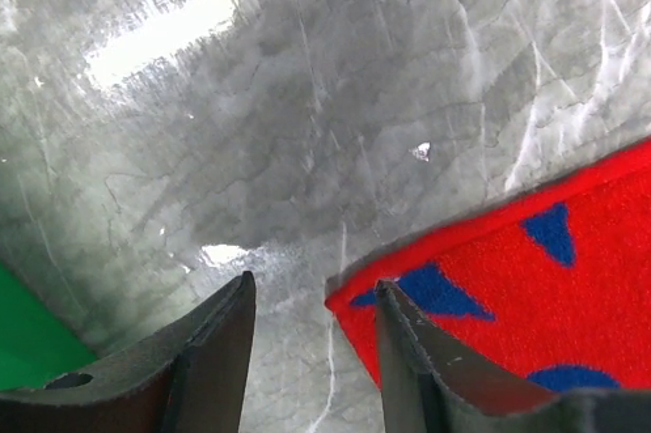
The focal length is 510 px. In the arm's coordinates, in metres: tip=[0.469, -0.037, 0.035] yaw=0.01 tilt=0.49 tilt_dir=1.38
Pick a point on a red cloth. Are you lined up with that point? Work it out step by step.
Red cloth: pixel (612, 277)
Where the gripper would land: (310, 256)
Gap right in the picture ≈ 0.109 m
Gap up in the picture ≈ -0.013 m
Picture right, in the arm's axes = (cos(yaw), sin(yaw)) = (cos(0.01), sin(0.01)) = (1.000, 0.010)
Picture up, in the arm's axes = (-sin(yaw), cos(yaw)) = (-0.010, 1.000)
Move = gap right · picture right + gap up · picture up = 0.109 · (1.000, 0.010) + (-0.013) · (-0.010, 1.000) = (0.109, -0.012) m
New position = tip + move = (0.469, -0.037) + (0.109, -0.012) = (0.578, -0.049) m
Length of the move = √(0.109² + (-0.012)²) = 0.110 m
Lined up (within 0.02 m)? 0.110 ≥ 0.02, so no
